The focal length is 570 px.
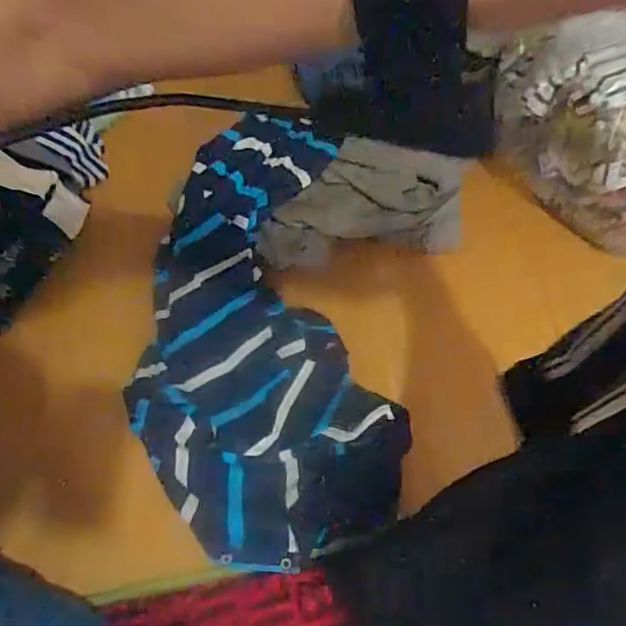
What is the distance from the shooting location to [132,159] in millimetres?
758

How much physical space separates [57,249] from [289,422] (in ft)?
1.151

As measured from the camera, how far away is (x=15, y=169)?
0.650m

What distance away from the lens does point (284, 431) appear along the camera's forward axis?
23.00 inches

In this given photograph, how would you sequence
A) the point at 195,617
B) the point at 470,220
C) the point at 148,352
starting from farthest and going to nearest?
the point at 470,220 → the point at 148,352 → the point at 195,617

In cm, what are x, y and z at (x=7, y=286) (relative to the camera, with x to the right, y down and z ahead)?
(-35.5, -3.1, 65.7)

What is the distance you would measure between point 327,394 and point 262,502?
12.8 cm

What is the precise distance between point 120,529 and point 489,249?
1.955 feet

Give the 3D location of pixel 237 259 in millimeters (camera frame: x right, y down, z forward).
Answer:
(-86, -62, 649)

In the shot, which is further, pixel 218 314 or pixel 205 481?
pixel 218 314

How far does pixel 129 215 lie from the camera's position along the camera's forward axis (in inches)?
26.82

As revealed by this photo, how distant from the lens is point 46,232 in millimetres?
672

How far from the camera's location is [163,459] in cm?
57.6

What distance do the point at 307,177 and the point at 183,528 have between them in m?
0.407

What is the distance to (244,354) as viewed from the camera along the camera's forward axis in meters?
0.615

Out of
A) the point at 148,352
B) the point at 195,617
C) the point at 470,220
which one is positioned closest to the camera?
the point at 195,617

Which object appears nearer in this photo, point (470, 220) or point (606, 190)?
point (606, 190)

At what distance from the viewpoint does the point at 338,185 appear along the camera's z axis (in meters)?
0.676

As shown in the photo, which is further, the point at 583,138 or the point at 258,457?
the point at 583,138

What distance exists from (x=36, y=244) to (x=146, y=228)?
0.131m

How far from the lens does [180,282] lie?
2.183ft

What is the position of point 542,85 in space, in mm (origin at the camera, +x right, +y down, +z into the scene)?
(258, -256, 638)

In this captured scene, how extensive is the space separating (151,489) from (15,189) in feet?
1.240
